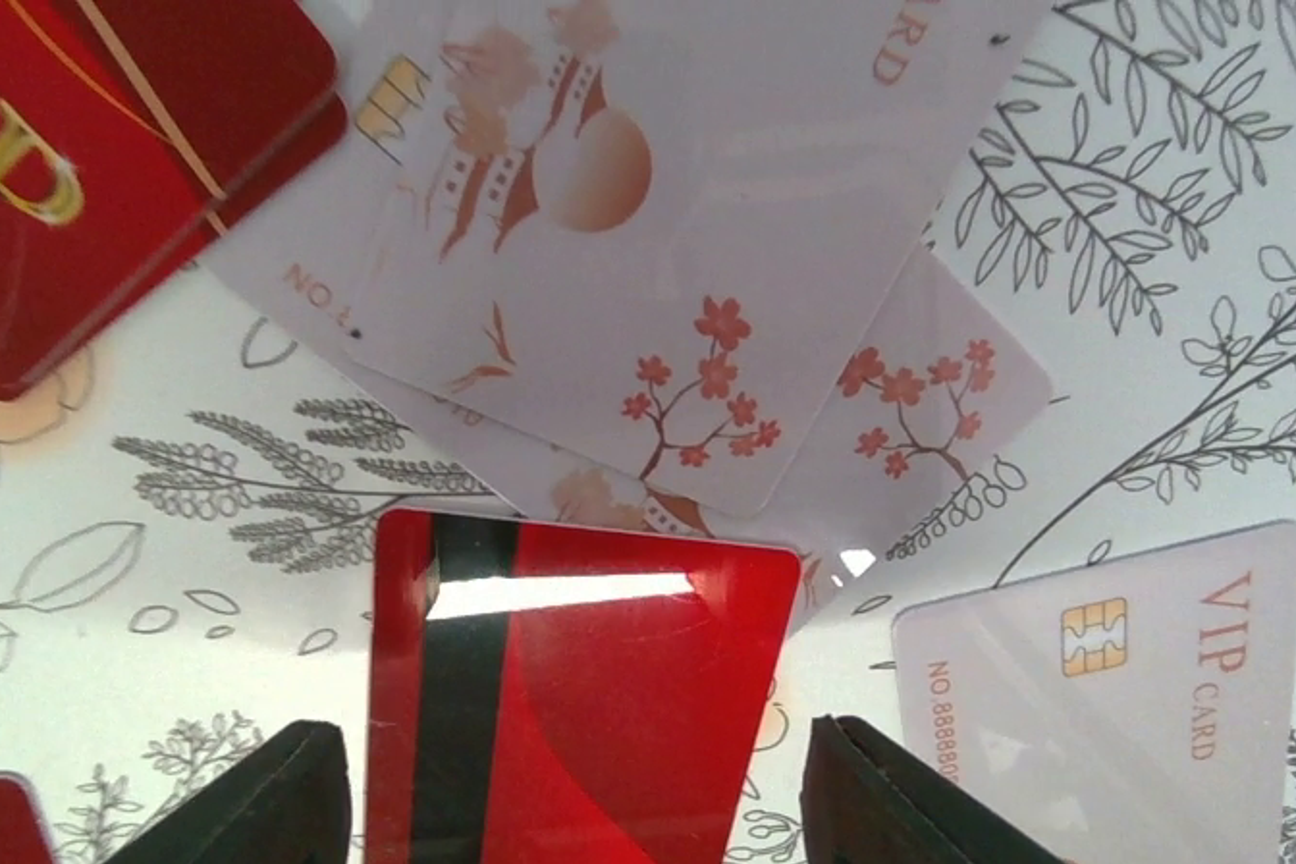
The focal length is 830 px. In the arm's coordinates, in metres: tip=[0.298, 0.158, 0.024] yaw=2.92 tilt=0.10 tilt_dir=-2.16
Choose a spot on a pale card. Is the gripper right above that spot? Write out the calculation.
Pale card: at (1096, 679)
Going straight down, the gripper lands at: (582, 677)
Offset right in the image ≈ 0.072 m
Offset up in the image ≈ -0.004 m
Image right, in the arm's axes = (cos(yaw), sin(yaw)) = (cos(2.92), sin(2.92)) = (-0.976, 0.220)
Image up, in the arm's axes = (-sin(yaw), cos(yaw)) = (-0.220, -0.976)
Move = offset right × image right + offset up × image up = 0.072 × (-0.976, 0.220) + (-0.004) × (-0.220, -0.976) = (-0.069, 0.020) m
New position = tip + move = (0.298, 0.158) + (-0.069, 0.020) = (0.229, 0.178) m
Distance to move = √((-0.069)² + 0.020²) = 0.072 m
Lined up (within 0.02 m)? 0.072 ≥ 0.02, so no
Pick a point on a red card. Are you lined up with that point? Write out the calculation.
Red card: at (22, 145)
Going straight down, the gripper lands at: (582, 677)
Offset right in the image ≈ -0.056 m
Offset up in the image ≈ 0.068 m
Image right, in the arm's axes = (cos(yaw), sin(yaw)) = (cos(2.92), sin(2.92)) = (-0.976, 0.220)
Image up, in the arm's axes = (-sin(yaw), cos(yaw)) = (-0.220, -0.976)
Move = offset right × image right + offset up × image up = -0.056 × (-0.976, 0.220) + 0.068 × (-0.220, -0.976) = (0.040, -0.079) m
New position = tip + move = (0.298, 0.158) + (0.040, -0.079) = (0.338, 0.079) m
Distance to move = √(0.040² + (-0.079)²) = 0.089 m
Lined up (within 0.02 m)? 0.089 ≥ 0.02, so no
